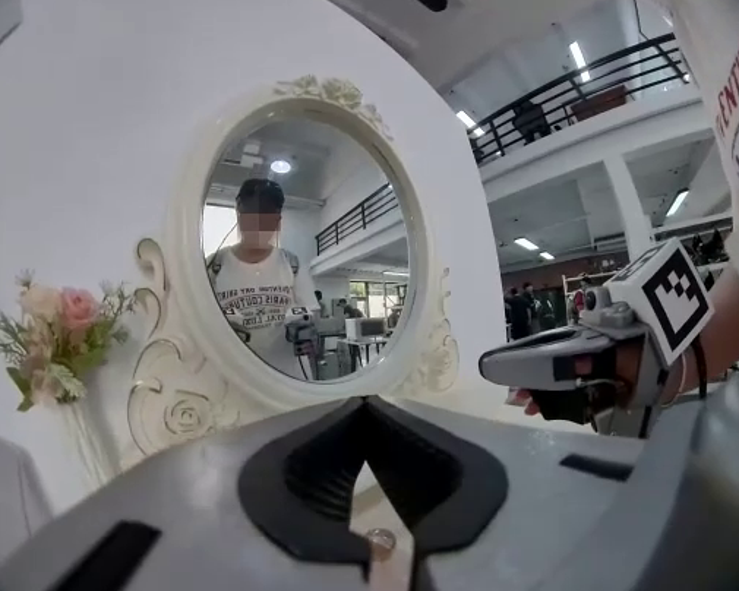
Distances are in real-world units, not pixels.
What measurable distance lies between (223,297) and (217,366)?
0.096 meters

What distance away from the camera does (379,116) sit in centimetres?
45.9

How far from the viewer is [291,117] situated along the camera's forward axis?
0.371 meters

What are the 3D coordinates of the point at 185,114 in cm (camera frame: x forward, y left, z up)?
(22.8, 29.7, 29.4)

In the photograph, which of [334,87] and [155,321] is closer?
[155,321]

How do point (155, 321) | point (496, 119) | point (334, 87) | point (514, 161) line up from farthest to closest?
1. point (496, 119)
2. point (514, 161)
3. point (334, 87)
4. point (155, 321)

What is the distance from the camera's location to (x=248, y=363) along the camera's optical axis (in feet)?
0.893

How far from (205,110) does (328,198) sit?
281 mm

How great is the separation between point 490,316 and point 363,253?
58.8 centimetres

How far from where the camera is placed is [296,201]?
1.238 ft

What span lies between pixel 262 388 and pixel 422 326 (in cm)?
34.3

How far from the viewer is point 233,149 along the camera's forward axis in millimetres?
296

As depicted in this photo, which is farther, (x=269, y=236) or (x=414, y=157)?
(x=414, y=157)

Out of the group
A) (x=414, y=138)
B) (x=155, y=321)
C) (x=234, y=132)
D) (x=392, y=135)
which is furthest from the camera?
(x=414, y=138)

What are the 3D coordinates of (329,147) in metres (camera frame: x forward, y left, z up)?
(0.431, 0.086, 0.332)

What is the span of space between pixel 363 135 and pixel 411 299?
1.392ft

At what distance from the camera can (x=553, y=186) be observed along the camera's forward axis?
7.231 feet

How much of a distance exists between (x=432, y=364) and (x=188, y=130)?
65.9 cm

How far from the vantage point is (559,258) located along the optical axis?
16.972ft

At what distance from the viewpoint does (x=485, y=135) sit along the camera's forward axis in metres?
2.775

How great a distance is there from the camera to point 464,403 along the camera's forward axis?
22.54 inches

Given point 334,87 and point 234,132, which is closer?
point 234,132

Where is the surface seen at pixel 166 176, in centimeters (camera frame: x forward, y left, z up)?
(21.7, 28.5, 16.8)
